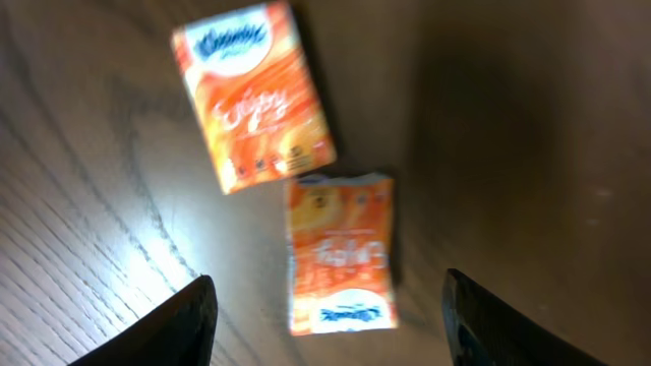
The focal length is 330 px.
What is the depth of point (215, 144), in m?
0.143
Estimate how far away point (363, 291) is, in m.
0.148
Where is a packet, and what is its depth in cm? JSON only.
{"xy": [238, 50], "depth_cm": 14.2}
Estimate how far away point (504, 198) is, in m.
0.188
